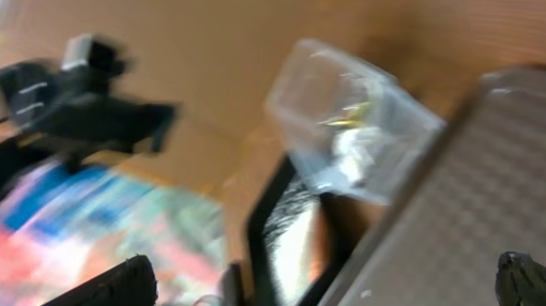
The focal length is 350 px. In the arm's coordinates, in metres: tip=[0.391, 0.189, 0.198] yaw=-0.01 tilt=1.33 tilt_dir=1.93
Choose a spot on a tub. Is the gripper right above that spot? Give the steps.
Tub: pixel (352, 126)
Spot straight below the gripper: below the picture
Offset right in the picture ≈ -0.150 m
Offset up in the picture ≈ 0.275 m
Picture right, in the arm's axes = (cos(yaw), sin(yaw)) = (cos(-0.01), sin(-0.01)) = (1.000, -0.010)
Picture up, in the arm's axes = (-sin(yaw), cos(yaw)) = (0.010, 1.000)
Move = offset right × picture right + offset up × picture up = -0.150 × (1.000, -0.010) + 0.275 × (0.010, 1.000) = (-0.147, 0.277) m
New position = tip + move = (0.391, 0.189) + (-0.147, 0.277) = (0.244, 0.466) m
Distance to move = √((-0.147)² + 0.277²) = 0.314 m
Lined up (within 0.02 m)? 0.314 ≥ 0.02, so no
